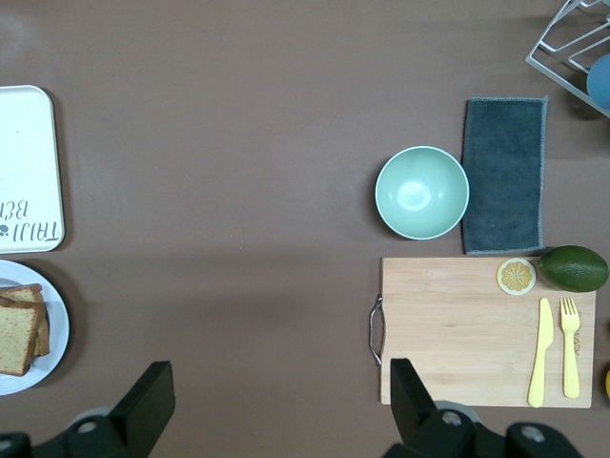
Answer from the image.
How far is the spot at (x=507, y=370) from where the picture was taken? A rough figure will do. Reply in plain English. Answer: The depth is 577 millimeters.
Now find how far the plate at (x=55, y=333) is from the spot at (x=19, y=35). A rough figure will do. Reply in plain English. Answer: ~481 millimeters
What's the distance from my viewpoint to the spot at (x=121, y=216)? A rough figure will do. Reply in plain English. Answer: Looks like 596 millimeters.
